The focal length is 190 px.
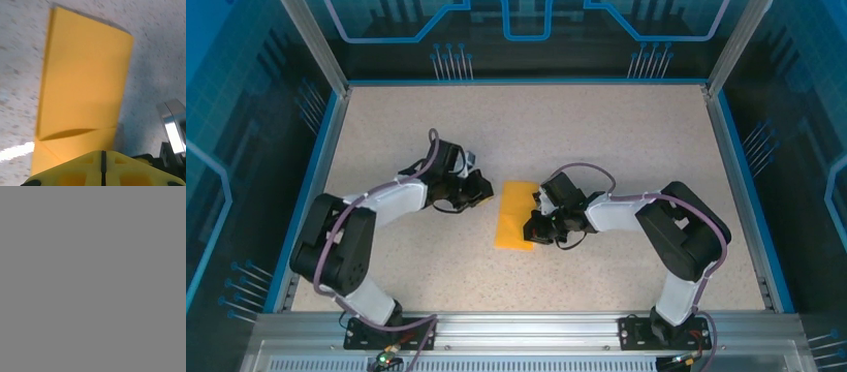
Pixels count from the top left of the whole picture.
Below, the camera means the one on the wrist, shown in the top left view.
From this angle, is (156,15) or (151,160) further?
(156,15)

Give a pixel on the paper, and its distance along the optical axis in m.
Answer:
(84, 72), 0.164 m

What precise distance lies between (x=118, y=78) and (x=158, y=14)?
10.3 cm

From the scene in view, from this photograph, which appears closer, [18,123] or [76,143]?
[18,123]

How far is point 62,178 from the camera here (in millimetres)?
71

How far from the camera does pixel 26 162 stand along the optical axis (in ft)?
0.484

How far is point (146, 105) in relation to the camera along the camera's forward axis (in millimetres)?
247

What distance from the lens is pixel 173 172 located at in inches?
7.00

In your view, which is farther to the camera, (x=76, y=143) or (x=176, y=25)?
(x=176, y=25)

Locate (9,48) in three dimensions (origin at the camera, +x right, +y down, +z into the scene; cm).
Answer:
(-5.4, -2.9, 12.3)

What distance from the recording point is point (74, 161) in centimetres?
7.8

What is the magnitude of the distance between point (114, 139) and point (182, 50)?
181 mm

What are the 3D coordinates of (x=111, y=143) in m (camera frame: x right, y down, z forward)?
(0.021, 0.057, 0.210)

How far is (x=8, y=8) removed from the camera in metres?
0.118

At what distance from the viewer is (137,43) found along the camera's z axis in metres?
0.209

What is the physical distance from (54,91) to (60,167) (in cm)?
8.4

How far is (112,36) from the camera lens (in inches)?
6.94

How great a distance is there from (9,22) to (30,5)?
0.061 ft
